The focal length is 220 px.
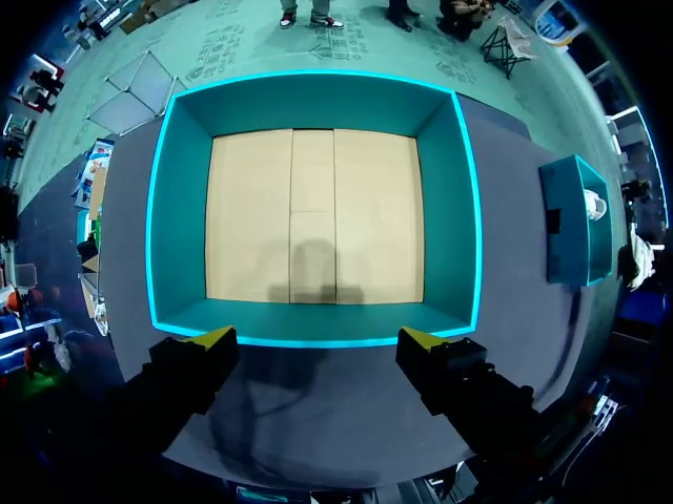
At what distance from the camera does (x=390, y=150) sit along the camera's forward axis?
32.9cm

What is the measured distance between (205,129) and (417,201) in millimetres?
369

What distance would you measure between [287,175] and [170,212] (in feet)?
0.593

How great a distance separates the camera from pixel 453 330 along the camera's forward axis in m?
0.200

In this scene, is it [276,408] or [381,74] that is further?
[276,408]

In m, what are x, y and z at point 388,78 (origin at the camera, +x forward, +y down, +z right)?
(0.194, -0.202, 0.071)

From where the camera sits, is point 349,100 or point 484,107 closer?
point 349,100

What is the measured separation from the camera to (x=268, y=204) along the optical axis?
326 millimetres

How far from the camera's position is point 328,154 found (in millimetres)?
327

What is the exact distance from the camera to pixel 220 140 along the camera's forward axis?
320mm

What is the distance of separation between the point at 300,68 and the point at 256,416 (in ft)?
2.257

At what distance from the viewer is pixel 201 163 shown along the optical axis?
29.4 cm

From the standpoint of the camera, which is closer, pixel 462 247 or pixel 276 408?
pixel 462 247

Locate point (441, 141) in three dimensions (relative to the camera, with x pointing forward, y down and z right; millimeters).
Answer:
(251, -152, 157)

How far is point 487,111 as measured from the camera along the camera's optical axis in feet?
1.118

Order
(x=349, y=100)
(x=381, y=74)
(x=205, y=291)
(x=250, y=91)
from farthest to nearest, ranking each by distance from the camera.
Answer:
(x=205, y=291), (x=349, y=100), (x=250, y=91), (x=381, y=74)

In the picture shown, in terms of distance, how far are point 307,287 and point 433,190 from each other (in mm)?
238

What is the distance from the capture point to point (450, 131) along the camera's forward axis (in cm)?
22.2

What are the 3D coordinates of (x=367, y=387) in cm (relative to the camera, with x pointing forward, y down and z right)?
(34.2, 24.6, 7.2)

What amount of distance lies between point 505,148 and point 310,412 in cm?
69.3

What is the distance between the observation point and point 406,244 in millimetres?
333

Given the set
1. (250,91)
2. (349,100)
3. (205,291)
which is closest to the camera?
(250,91)

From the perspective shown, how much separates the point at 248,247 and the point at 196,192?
121mm
